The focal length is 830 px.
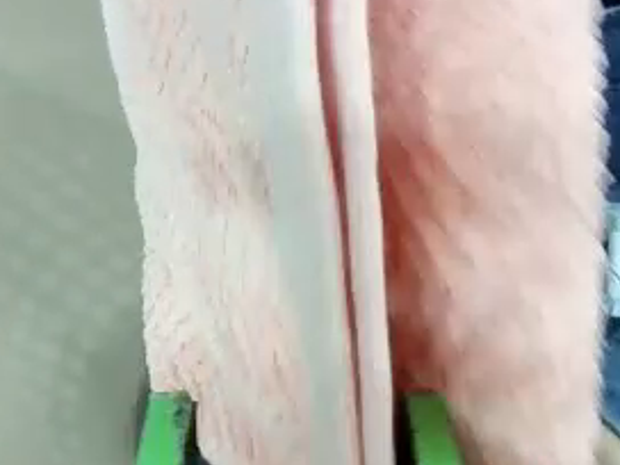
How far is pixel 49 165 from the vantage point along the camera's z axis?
20.82 inches

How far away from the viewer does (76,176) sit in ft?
1.766

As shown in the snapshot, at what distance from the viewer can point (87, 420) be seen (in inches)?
22.62

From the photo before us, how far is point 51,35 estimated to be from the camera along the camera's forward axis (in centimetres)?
51.2

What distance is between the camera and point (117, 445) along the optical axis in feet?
1.927

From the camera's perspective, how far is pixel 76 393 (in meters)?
0.567

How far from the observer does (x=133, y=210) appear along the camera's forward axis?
0.561 m

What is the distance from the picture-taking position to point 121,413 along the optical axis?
585mm

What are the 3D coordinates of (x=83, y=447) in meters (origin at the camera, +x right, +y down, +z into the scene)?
(-0.165, 0.158, 0.576)

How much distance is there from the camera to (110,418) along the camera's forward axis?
58.2cm

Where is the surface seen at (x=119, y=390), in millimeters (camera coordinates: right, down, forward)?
(-138, 115, 582)
